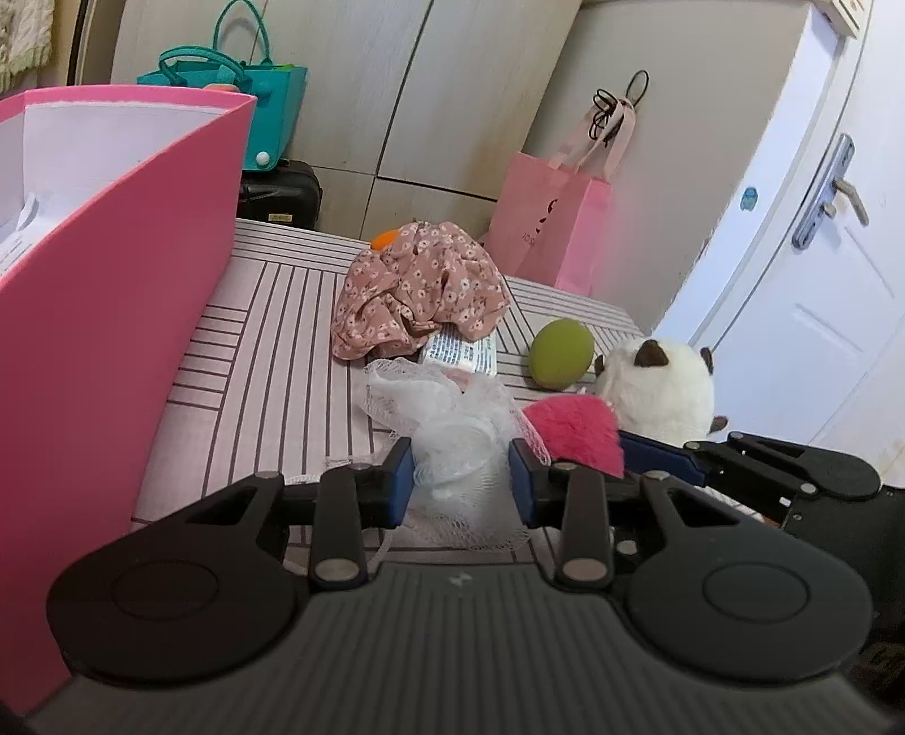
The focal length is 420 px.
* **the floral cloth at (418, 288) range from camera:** 8.7in
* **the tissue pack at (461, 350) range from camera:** 9.0in
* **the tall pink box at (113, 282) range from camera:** 3.4in
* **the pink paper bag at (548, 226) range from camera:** 29.2in
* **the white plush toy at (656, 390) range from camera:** 8.0in
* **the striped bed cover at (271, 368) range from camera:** 7.8in
